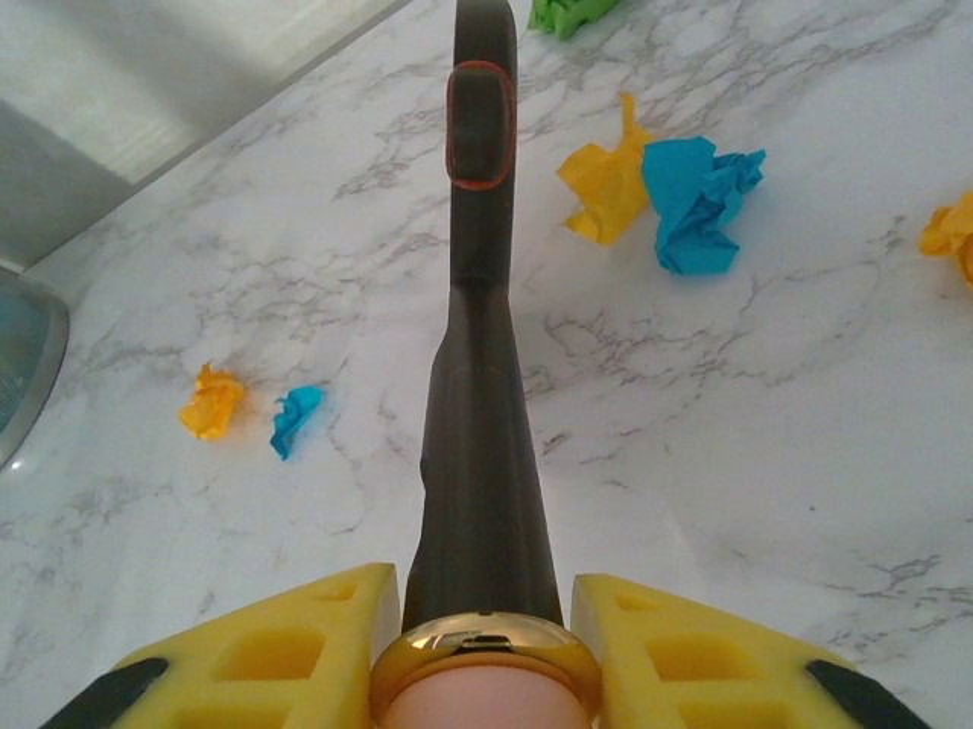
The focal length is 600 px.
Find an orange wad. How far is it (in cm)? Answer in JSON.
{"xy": [608, 183], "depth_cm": 27.7}
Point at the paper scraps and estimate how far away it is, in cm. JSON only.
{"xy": [700, 198], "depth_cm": 24.9}
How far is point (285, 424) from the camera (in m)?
0.344
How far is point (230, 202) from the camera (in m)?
0.500
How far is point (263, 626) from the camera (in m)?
0.071
